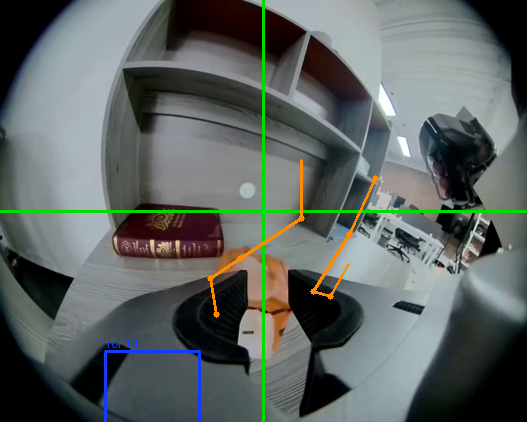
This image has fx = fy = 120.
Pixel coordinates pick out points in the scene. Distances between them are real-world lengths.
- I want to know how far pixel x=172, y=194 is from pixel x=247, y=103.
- ~11.6 in
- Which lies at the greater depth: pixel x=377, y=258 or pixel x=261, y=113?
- Pixel x=377, y=258
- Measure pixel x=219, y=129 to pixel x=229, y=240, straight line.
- ~11.2 in
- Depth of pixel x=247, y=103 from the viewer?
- ~8.9 in
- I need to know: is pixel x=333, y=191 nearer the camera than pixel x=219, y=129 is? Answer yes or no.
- No
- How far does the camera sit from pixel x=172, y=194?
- ~11.2 in
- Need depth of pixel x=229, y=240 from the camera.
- ~12.1 in
